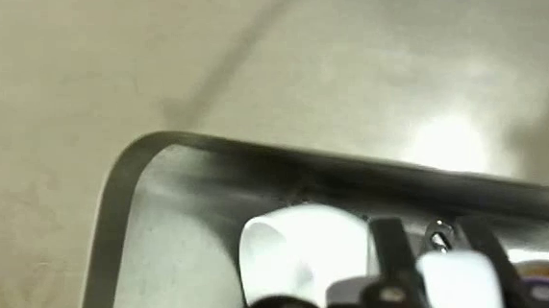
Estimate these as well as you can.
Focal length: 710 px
i need the depth for the point at [129, 96]
Answer in cm. Tell me briefly.
The depth of the point at [129, 96] is 31.6 cm.

If I'm looking through this camera, how far away is the point at [270, 236]? Answer in cm. Tell me briefly.
The point at [270, 236] is at a depth of 35.9 cm.

How much distance lies between the point at [281, 68] and the point at [215, 2], point to point? Answer in cm. Use a full sentence.
Taking depth into account, the point at [281, 68] and the point at [215, 2] are 4.5 cm apart.

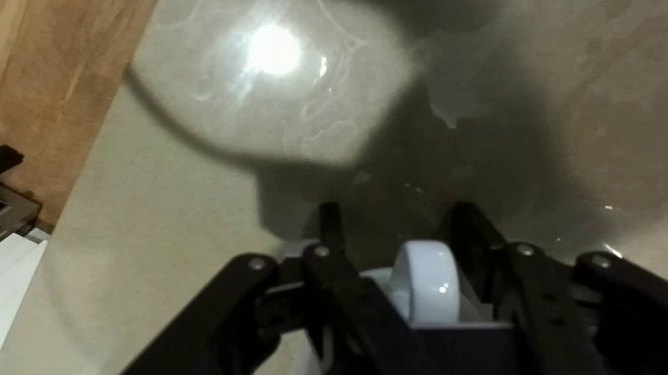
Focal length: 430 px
i need the depth for the handle seen at [432, 286]
Answer in cm. Tell me briefly.
The depth of the handle seen at [432, 286] is 12.7 cm.

If I'm looking through this camera, how far away is the point at [529, 197]? Answer in cm. Tell me briefly.
The point at [529, 197] is at a depth of 16.8 cm.

How much distance lies between the point at [101, 318] and the handle seen at [432, 286], point to point? Answer in cm. Use a full sentence.
Taking depth into account, the point at [101, 318] and the handle seen at [432, 286] are 15.1 cm apart.

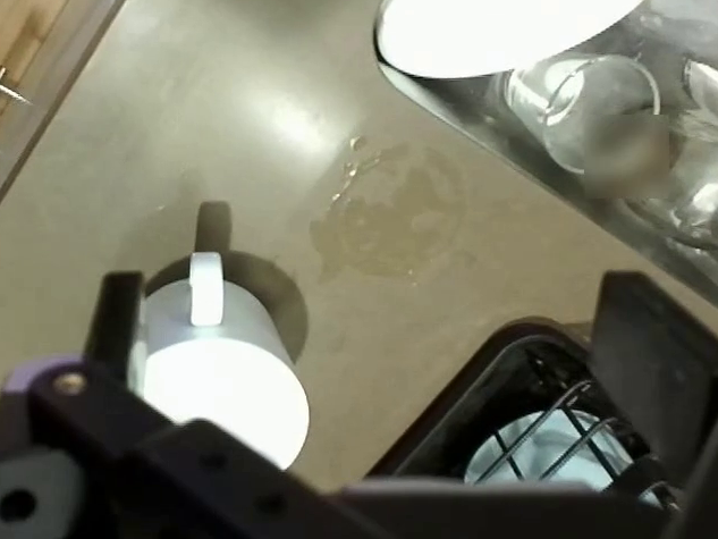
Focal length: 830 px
i need the depth for the point at [268, 87]
Answer in cm. Tell me briefly.
The depth of the point at [268, 87] is 37.2 cm.

If I'm looking through this camera, how far away is the cup seen at [225, 389]? Answer in cm. Use a full sentence.
The cup seen at [225, 389] is at a depth of 35.9 cm.

How much distance lies between the point at [74, 382] and the point at [556, 36], point to point? Answer in cm. Use a full sentence.
Taking depth into account, the point at [74, 382] and the point at [556, 36] are 47.7 cm apart.

